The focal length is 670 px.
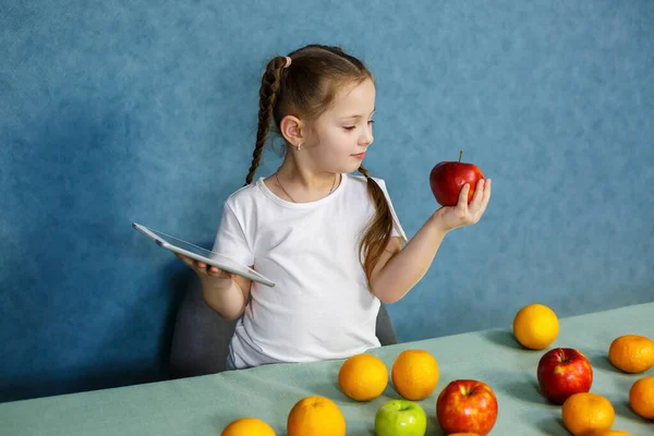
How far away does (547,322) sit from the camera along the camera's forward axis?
1.22 metres

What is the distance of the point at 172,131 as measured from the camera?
1.80 metres

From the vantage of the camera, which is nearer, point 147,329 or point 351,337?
point 351,337

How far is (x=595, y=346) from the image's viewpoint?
4.17 feet

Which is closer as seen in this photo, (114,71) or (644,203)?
(114,71)

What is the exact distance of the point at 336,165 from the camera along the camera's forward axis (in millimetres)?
1427

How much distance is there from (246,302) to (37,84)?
75cm

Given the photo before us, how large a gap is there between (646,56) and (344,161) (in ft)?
5.15

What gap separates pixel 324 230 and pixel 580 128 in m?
1.30

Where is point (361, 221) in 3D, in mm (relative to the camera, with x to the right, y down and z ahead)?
(78, 9, 1510)

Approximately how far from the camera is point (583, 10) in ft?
7.49

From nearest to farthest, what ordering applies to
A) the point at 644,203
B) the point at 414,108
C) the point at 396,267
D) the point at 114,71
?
the point at 396,267 < the point at 114,71 < the point at 414,108 < the point at 644,203

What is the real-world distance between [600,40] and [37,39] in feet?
5.95

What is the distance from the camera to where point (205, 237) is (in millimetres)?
1890

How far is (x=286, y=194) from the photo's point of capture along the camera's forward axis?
1.52 meters

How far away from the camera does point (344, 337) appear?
1.50 meters

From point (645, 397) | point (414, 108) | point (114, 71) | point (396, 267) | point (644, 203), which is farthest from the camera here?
point (644, 203)

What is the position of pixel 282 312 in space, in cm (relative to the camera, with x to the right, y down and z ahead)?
(-10, 21, 148)

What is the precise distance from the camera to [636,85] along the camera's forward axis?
242 centimetres

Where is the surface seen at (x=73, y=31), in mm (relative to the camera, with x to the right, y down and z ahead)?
(-632, -467, 1664)

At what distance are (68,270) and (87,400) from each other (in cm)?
79

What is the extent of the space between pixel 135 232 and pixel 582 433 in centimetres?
127
